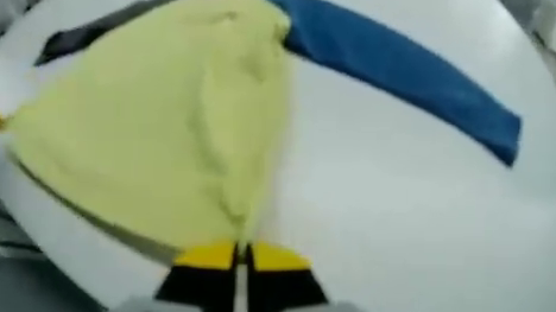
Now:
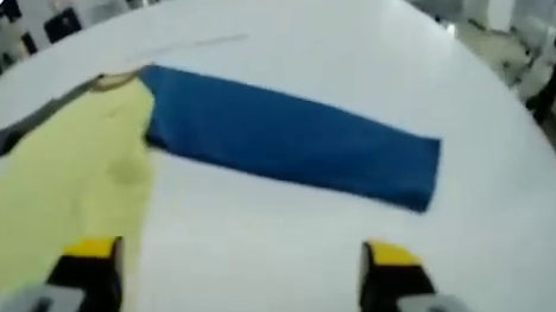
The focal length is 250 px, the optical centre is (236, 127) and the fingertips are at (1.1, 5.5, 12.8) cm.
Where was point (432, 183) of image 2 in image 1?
[516, 148]
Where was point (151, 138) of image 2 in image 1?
[289, 43]
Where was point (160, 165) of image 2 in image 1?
[298, 70]
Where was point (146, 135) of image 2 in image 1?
[285, 39]
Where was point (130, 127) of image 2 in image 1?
[261, 29]
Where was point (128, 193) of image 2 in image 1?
[270, 90]
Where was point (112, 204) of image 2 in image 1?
[249, 98]
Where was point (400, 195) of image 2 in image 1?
[495, 147]
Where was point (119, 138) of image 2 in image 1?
[245, 37]
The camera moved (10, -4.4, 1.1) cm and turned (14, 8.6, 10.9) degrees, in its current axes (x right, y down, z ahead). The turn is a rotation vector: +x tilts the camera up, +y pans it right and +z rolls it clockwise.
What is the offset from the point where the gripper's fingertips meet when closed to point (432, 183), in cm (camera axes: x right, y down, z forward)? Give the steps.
Same point in image 1: (516, 148)
Lens distortion: too large to triangulate
Estimated depth ≈ 16.1 cm
Right of the camera ≈ 16.8 cm
Down from the camera ≈ 4.8 cm
From the fingertips = (right, down, depth) − fingertips = (16.8, 4.8, 16.1) − (1.1, 5.5, 12.8) = (15.7, -0.7, 3.3) cm
If I closed now, would that point be between the fingertips? no
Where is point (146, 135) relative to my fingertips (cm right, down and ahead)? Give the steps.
Same point in image 1: (285, 39)
Lens distortion: small
Without the rotation = (285, 39) rotated by (-14, -8.6, -10.9) degrees = (235, 100)
Disparity in x = 235 − 146 = 89 px
Pixels from centre = 235 − 236 = -1 px
Depth = (focal length × move right − pixels from centre × move ahead) / disparity = (250 × 10 − (-1) × 1.1) / 89 = (2500 − (-1.1)) / 89 = 2501.1 / 89 = 28.1 cm
Right of the camera ≈ -10.5 cm
Down from the camera ≈ 1.0 cm
From the fingertips = (right, down, depth) − fingertips = (-10.5, 1.0, 28.1) − (1.1, 5.5, 12.8) = (-11.6, -4.5, 15.3) cm
If I closed now, would that point be between the fingertips? no
